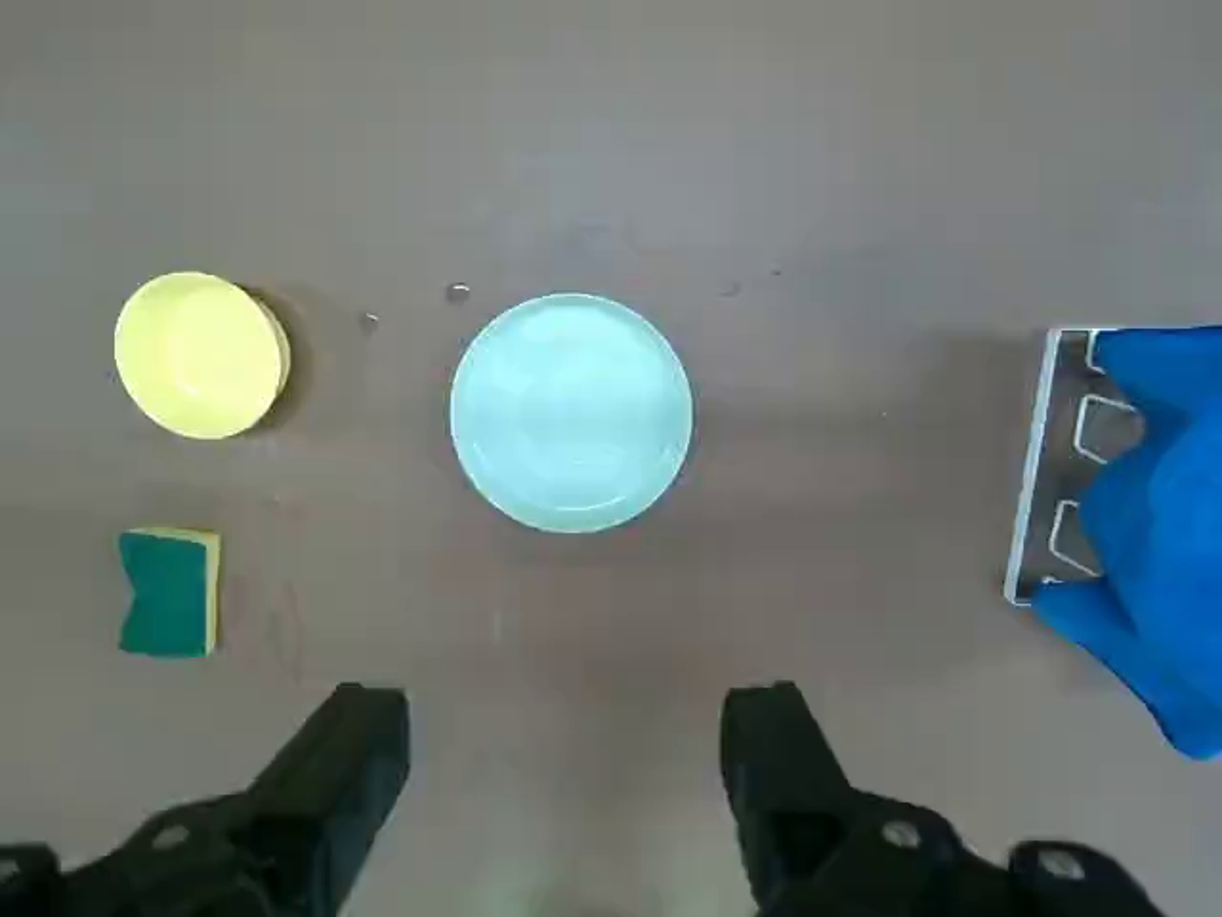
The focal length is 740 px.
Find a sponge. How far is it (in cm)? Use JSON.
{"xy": [170, 593], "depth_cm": 60.1}
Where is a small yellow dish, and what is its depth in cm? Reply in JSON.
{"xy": [203, 356], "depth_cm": 56.3}
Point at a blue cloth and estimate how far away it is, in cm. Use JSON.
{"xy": [1156, 516], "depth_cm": 44.8}
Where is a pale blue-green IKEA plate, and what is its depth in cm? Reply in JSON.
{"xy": [573, 407], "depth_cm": 57.6}
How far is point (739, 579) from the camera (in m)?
0.61
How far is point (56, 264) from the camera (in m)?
0.56
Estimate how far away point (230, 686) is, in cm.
63.7
